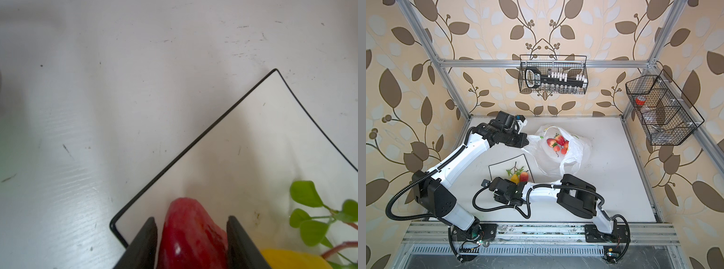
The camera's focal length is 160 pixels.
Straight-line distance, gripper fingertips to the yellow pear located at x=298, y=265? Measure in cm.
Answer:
7.9
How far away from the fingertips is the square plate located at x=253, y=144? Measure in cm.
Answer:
10.7
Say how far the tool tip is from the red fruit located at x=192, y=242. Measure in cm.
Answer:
2.2
